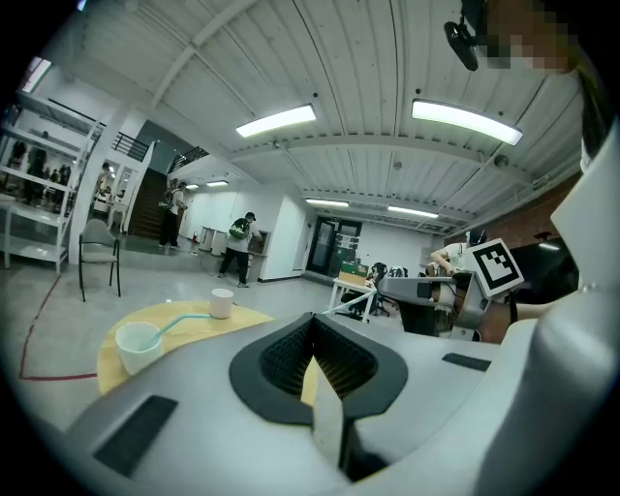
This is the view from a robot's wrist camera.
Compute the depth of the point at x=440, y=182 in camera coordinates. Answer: ~2.270 m
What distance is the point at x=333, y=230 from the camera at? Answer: ~5.582 m
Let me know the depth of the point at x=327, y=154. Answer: ~2.634 m
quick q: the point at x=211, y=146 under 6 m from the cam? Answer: yes
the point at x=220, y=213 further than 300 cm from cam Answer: yes
